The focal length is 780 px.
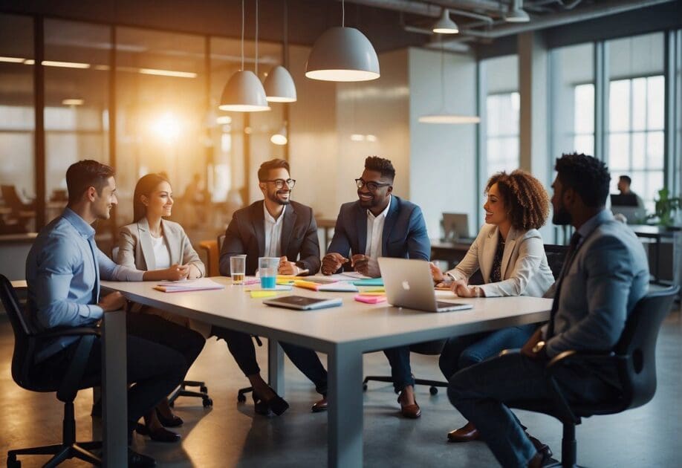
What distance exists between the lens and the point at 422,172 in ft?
34.5

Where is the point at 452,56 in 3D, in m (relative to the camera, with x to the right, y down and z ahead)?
(1.57, -2.50, 10.99)

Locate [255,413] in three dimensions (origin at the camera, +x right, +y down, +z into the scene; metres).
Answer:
(-0.49, 1.03, 4.48)

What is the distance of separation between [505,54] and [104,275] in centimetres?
811

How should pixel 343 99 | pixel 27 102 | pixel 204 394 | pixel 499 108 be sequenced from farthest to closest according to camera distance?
pixel 499 108 > pixel 343 99 > pixel 27 102 > pixel 204 394

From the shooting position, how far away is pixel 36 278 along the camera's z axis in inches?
126

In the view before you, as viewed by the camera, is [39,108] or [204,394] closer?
[204,394]

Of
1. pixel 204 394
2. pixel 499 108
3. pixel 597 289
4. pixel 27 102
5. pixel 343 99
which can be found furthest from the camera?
pixel 499 108

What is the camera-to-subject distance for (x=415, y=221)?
4605mm

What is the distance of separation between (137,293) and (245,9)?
660 centimetres

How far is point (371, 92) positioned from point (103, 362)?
25.5 feet

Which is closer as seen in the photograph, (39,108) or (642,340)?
(642,340)

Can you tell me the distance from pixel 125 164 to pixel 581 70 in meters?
6.21

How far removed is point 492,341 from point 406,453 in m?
0.69

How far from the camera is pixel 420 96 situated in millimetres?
10453

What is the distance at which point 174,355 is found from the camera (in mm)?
3537

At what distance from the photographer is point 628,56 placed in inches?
399

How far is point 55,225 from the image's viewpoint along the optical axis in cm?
333

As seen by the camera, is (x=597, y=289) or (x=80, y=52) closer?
(x=597, y=289)

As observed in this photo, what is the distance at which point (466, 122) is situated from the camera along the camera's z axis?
34.0 ft

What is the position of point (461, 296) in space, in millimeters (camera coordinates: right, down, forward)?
(539, 280, 3496)

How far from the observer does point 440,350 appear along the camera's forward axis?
4.13 metres

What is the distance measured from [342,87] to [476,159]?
92.3 inches
